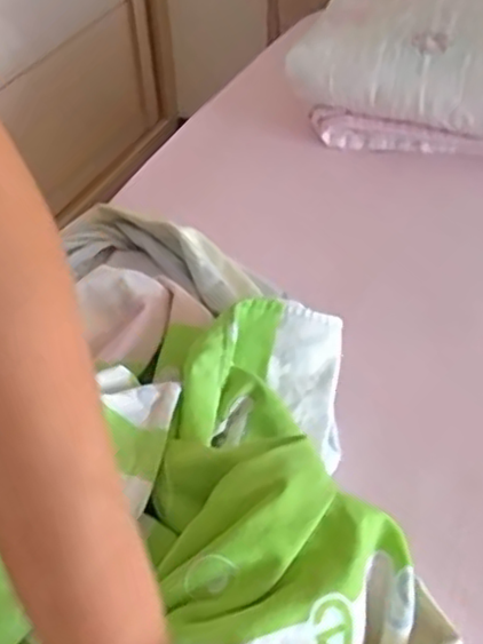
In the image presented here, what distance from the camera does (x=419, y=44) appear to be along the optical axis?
0.838 m

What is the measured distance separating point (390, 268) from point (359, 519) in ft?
1.765

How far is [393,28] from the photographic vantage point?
2.825 ft

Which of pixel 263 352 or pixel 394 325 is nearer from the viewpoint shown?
pixel 263 352

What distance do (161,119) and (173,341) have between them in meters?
1.088

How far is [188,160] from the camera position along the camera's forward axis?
1084mm

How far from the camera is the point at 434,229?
895 mm

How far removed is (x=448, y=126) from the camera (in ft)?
2.750

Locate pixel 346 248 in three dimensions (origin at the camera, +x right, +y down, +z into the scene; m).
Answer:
(0.130, -0.091, 0.973)

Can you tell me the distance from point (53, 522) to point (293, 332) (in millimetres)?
367

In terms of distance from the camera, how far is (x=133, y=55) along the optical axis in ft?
4.915

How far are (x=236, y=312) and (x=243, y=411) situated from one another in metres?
0.072

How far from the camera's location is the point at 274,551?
0.439 meters

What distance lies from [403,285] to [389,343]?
0.078m

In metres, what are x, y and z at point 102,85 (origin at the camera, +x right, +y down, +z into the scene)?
(-0.272, -0.460, 1.497)

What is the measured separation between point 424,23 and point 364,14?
6.9 centimetres

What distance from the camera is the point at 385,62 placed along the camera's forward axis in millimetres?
852

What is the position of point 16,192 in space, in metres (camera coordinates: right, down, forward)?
(-0.085, -0.049, 0.288)

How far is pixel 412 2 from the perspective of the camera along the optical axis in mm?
922
